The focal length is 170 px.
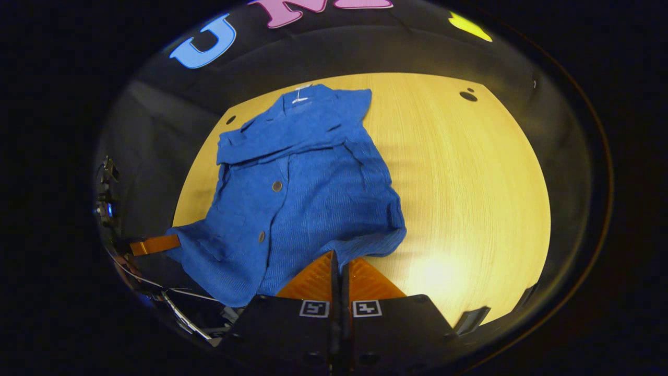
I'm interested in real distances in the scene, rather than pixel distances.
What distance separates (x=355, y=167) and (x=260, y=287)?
0.901 feet

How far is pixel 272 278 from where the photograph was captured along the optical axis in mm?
214

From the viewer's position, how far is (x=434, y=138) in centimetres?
26.5

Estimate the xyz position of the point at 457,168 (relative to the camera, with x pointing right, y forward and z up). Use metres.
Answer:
(0.212, 0.229, 0.046)

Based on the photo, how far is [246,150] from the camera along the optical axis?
1.096 ft

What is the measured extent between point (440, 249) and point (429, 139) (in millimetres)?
223

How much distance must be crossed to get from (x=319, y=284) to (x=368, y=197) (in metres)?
0.172

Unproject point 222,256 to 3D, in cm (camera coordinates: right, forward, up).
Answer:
(-21.9, 24.4, -14.0)

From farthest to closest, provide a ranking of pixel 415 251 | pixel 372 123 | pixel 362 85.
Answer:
pixel 362 85, pixel 372 123, pixel 415 251

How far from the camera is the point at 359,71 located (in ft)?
1.371

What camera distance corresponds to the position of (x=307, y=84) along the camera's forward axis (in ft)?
1.560

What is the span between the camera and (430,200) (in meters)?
0.226

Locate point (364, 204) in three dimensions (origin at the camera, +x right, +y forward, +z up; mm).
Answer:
(43, 242, -20)

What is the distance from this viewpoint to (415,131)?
0.283m

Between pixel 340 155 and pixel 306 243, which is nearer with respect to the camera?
pixel 306 243

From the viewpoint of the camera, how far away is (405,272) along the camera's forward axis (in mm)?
194

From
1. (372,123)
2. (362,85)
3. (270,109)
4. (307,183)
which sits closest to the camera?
(307,183)

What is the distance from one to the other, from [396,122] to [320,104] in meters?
0.194

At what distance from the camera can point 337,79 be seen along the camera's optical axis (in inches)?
17.49

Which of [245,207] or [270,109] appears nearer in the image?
[245,207]

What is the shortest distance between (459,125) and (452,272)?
32.5 cm

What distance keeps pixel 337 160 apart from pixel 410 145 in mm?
138

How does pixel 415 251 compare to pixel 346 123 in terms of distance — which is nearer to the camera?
pixel 415 251
